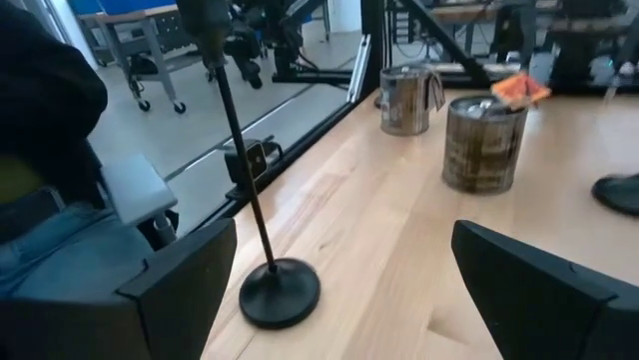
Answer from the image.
If the end effector should aim straight at the orange tag at (517, 90), what in-plane move is needed? [m]
Answer: 0.199 m to the right, then 0.023 m up
left or right to line up w/ the tin can at (484, 125)?
Answer: right
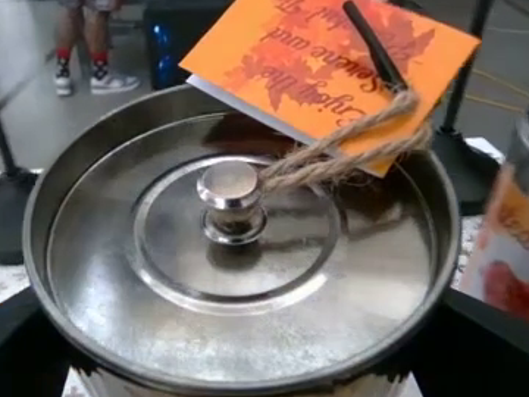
If the end effector should aim straight at the orange tag at (279, 61), what in-plane move is needed? [m]
Answer: 0.007 m to the right, then 0.050 m up
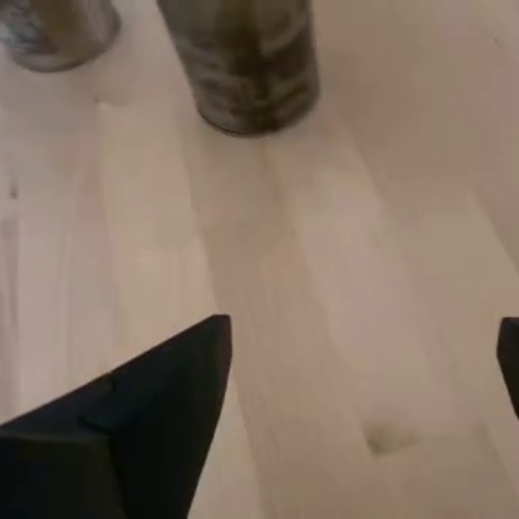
If the end effector should aim straight at the metal can at (55, 33), what in-plane move is needed? [m]
Answer: 0.177 m to the left, then 0.084 m up
